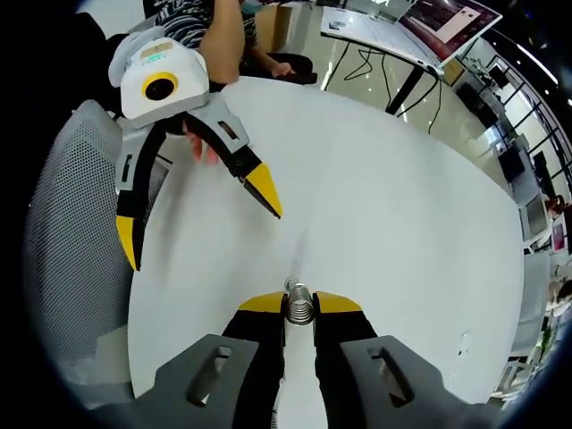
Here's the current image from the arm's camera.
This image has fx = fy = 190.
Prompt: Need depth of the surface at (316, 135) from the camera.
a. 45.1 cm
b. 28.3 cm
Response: b

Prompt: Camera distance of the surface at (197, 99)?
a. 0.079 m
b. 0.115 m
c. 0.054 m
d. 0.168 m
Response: b

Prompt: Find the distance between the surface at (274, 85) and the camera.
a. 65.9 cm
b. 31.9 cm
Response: b

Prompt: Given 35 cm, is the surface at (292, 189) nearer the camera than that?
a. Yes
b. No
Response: a

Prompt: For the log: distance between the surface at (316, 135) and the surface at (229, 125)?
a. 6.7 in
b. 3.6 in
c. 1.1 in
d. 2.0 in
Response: a

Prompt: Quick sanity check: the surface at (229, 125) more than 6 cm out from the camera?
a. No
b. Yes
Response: b

